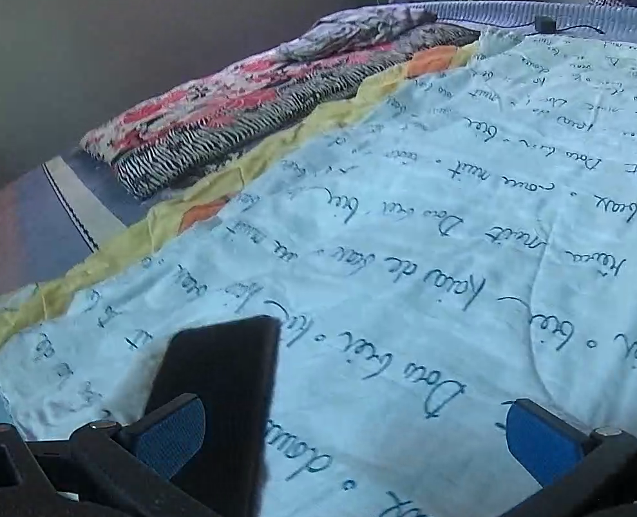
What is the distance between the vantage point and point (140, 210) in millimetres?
709

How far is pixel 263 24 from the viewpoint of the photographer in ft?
6.34

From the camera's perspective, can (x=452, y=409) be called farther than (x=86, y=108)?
No

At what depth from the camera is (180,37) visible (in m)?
1.77

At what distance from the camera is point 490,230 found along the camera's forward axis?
12.45 inches

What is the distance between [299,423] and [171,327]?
15.8 cm

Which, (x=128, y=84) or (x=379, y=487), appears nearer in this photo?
(x=379, y=487)

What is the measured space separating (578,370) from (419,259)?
0.434 feet

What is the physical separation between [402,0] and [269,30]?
628mm

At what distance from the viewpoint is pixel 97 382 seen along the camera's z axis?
0.32 meters

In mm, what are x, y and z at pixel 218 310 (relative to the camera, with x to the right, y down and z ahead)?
(-73, 37, 341)

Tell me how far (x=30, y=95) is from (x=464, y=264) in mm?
1847

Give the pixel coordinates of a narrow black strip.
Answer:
[222,403]

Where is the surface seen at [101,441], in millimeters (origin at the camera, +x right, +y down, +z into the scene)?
(-46, 37, 87)

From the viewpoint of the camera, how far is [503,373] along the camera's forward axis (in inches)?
8.61

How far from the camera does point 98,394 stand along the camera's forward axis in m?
0.30

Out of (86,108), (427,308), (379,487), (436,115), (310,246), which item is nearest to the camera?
(379,487)

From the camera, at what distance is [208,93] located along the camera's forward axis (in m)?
1.07
